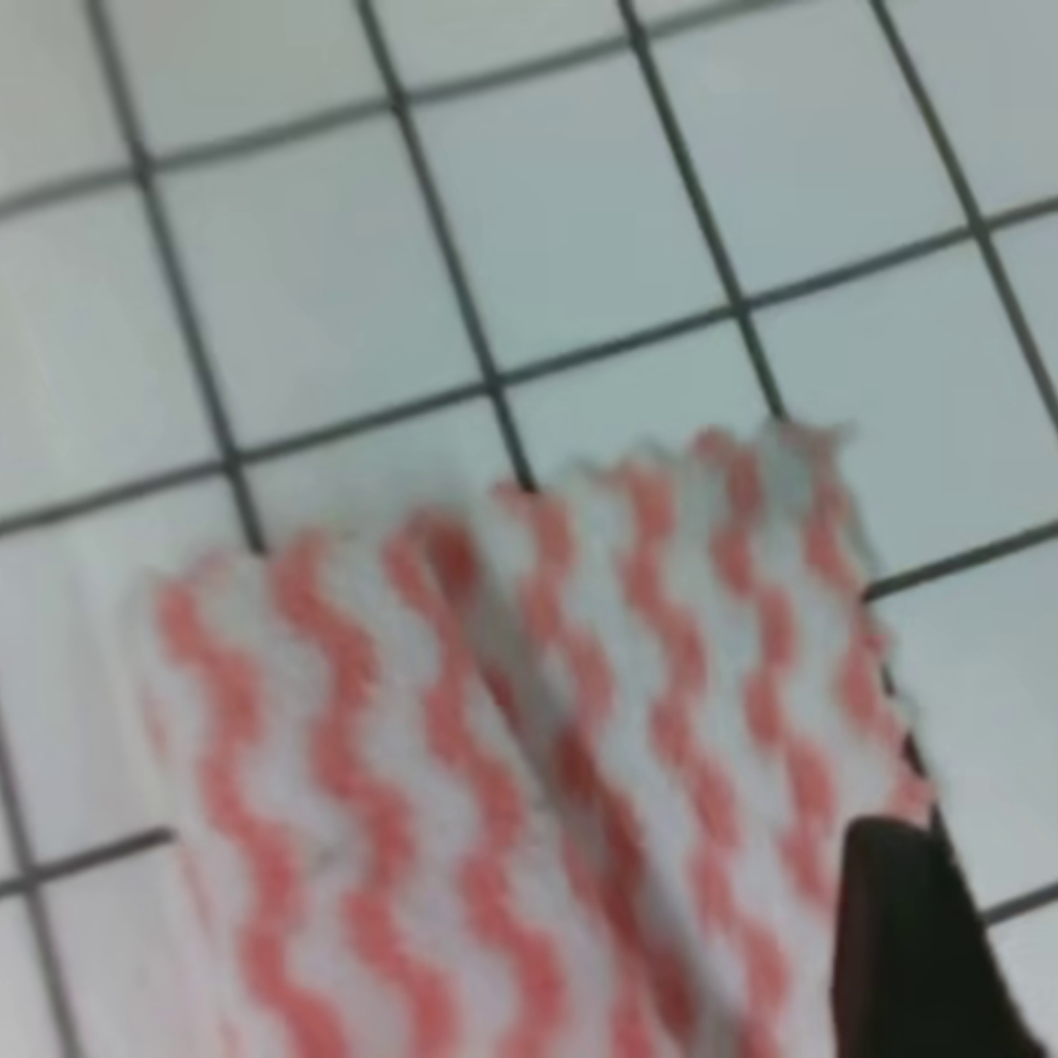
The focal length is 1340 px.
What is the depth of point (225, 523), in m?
0.21
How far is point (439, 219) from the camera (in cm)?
21.5
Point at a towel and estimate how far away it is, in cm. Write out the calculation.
Pixel: (514, 761)
Edges: (178, 839), (901, 721)
Size in pixels = √((901 - 178)² + (839 - 721)²) = 733 px
Actual size ≈ 11.3 cm
Depth = focal length · actual size / size in pixels = 1340 · 11.3 / 733 = 20.7 cm
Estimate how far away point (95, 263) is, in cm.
20.7
